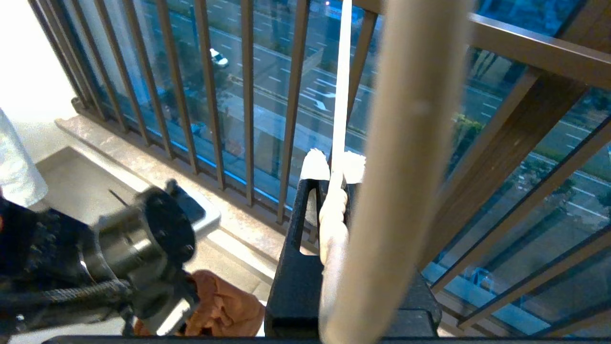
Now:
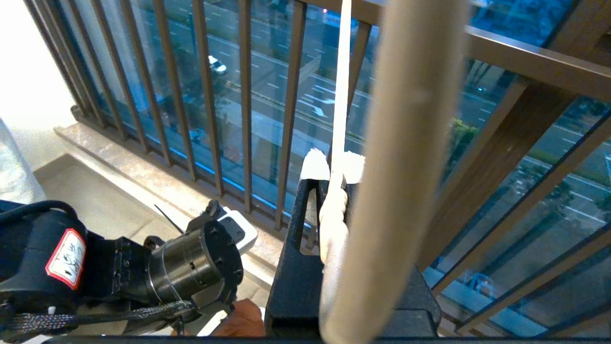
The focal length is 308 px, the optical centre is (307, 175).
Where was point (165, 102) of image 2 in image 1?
[167, 95]
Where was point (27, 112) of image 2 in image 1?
[28, 105]
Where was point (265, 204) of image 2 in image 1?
[267, 198]
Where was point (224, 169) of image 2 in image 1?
[225, 163]
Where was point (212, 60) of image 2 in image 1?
[213, 53]
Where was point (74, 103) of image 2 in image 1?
[75, 95]
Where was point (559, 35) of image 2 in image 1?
[572, 25]
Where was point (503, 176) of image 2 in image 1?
[509, 170]
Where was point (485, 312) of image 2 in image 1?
[488, 307]
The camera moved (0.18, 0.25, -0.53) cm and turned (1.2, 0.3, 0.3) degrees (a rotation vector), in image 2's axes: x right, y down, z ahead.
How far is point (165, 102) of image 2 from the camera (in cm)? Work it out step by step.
Same point in image 1: (167, 95)
Lens distortion: small
Without the rotation = (167, 95) rotated by (-1.2, -0.3, -0.3) degrees = (165, 102)
Disparity in x = 165 - 165 = 0 px, too small to triangulate
Depth by eye ≈ 102.2 cm
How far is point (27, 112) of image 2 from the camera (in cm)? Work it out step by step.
Same point in image 1: (28, 105)
Lens distortion: too large to triangulate
Depth by eye ≈ 128.0 cm
